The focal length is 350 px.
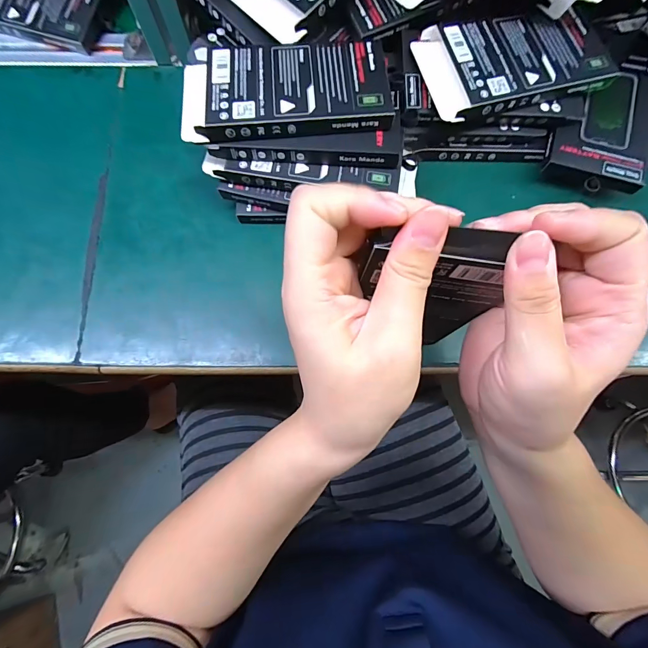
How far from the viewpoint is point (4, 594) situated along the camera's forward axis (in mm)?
856

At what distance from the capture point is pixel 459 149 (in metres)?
0.31

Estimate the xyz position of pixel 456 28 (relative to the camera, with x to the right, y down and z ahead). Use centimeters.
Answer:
(10.5, -23.5, 27.9)

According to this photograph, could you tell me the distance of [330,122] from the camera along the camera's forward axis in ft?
0.82

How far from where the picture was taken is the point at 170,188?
1.009 feet

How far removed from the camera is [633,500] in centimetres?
88.9

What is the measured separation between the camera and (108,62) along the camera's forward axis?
33.9 centimetres

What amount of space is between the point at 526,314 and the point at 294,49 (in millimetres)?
261

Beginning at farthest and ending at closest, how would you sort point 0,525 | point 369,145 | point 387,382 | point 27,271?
point 0,525 > point 27,271 > point 369,145 > point 387,382

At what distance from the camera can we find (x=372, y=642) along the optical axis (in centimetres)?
20.1

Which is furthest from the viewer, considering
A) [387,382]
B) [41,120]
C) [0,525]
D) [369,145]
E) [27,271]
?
[0,525]

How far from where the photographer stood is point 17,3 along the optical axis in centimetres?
33.2

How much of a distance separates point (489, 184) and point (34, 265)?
40.4 centimetres

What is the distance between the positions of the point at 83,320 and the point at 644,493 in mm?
1233

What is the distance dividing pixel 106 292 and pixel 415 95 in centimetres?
30.0

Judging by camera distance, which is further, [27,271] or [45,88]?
[45,88]

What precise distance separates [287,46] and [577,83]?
234mm

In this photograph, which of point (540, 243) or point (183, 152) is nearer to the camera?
point (540, 243)

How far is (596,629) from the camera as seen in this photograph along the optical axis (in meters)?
0.23

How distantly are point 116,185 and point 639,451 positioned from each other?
1.21m

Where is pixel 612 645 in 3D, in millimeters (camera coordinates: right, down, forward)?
(179, 200, 220)

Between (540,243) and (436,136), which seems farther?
(436,136)

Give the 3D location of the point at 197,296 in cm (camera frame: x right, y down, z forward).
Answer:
(-10.5, -2.2, 28.6)
